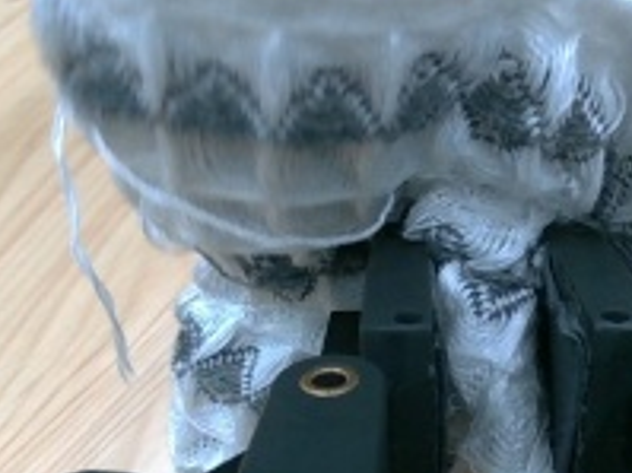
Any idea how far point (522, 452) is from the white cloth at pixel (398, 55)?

2.1 inches

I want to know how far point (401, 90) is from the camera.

3.3 inches

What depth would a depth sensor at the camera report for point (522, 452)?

3.4 inches

